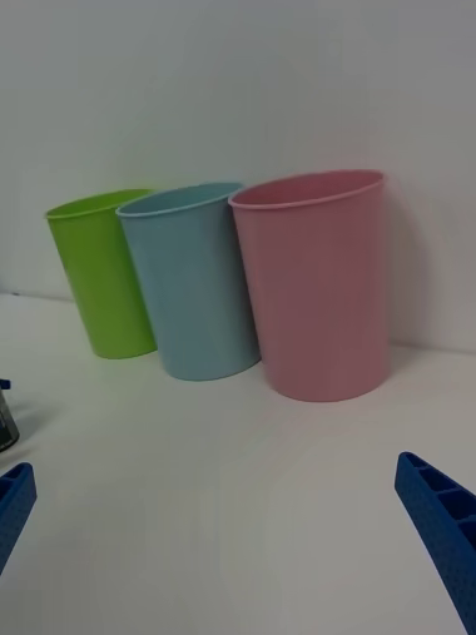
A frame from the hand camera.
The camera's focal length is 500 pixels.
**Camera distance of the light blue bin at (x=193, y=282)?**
54.7 centimetres.

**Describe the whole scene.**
Three tapered bins in green, light blue and pink stand in a row on a white surface against a pale wall. Two blue gripper fingers reach in from the lower corners. A small dark object is partly visible at the left edge.

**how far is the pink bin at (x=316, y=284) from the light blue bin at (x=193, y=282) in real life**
15.0 centimetres.

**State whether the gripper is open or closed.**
The gripper is open.

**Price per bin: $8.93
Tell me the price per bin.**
The price per bin is $8.93.

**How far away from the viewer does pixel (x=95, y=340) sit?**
71.3 centimetres.

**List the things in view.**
There are three bins (green, light blue and pink), part of a small dark object at the left edge, and two blue gripper fingers.

